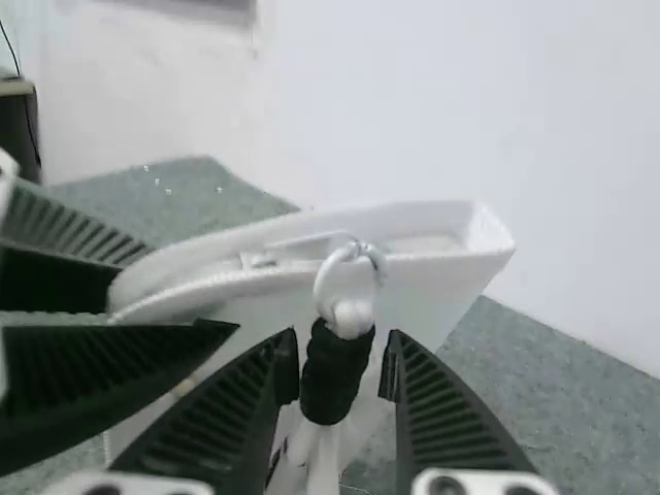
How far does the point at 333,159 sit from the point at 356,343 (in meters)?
0.48

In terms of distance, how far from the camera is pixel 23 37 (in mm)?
1020

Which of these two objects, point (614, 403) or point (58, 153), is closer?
point (614, 403)

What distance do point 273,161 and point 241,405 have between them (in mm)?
587

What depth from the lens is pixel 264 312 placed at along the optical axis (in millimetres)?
149

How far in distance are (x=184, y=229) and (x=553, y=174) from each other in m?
0.41

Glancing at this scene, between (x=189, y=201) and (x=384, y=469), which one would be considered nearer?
(x=384, y=469)

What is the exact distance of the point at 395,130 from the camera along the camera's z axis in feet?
1.72

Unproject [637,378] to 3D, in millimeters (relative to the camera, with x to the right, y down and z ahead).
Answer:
(270, 118, 422)

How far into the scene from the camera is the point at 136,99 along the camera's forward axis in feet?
2.70

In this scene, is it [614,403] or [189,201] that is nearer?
[614,403]

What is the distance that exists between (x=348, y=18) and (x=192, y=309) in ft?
1.50

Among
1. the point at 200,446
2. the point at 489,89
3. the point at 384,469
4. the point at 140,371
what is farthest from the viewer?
the point at 489,89

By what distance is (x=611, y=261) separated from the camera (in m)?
0.43

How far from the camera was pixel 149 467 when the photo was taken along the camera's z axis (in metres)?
0.08

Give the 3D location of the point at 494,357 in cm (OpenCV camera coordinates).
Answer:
(14.2, 10.0, 42.8)

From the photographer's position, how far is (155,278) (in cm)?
14.0

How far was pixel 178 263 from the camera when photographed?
0.462ft

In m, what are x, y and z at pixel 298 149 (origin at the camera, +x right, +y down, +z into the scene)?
(-0.055, -0.133, 0.625)

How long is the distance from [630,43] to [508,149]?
127mm

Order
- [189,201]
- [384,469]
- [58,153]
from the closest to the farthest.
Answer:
[384,469], [189,201], [58,153]

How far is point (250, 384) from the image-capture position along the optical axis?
0.349ft

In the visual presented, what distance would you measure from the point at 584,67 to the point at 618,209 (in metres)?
0.13
